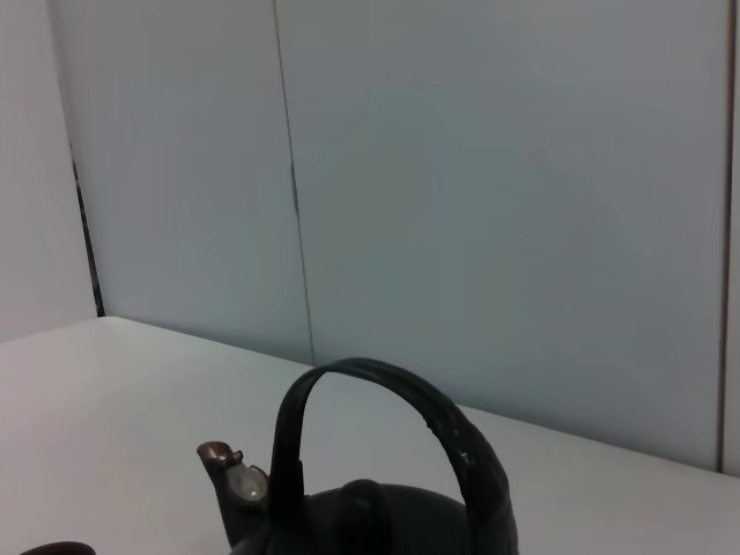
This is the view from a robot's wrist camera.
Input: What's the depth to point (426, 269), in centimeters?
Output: 61.7 centimeters.
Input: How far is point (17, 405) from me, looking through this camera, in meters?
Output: Roughly 0.676 meters from the viewpoint.
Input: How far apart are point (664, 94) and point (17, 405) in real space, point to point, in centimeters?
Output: I get 62.1 centimeters.
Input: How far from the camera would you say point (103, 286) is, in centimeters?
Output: 99.0 centimeters, roughly.
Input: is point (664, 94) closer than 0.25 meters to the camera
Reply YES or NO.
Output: NO
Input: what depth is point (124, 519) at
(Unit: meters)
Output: It's roughly 0.465 meters from the lens.
